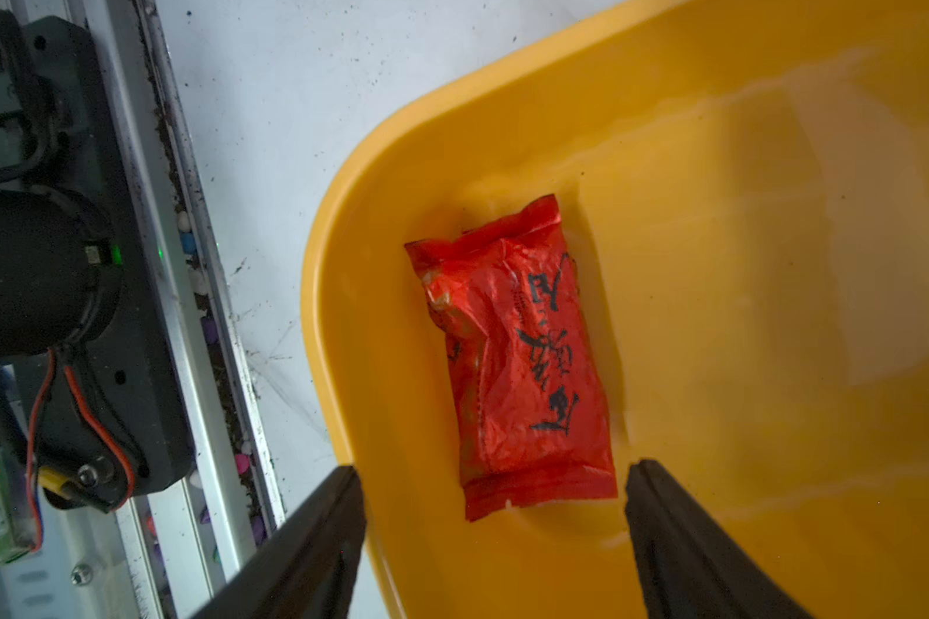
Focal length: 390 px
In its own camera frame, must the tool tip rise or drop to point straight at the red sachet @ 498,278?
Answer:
Up
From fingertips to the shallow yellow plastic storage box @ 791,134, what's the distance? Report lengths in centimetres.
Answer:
14.5 cm
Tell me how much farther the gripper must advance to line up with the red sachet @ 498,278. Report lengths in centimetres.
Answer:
5.2 cm
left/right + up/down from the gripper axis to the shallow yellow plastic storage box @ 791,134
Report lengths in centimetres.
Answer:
Right: 10.4 cm, then up: 6.3 cm
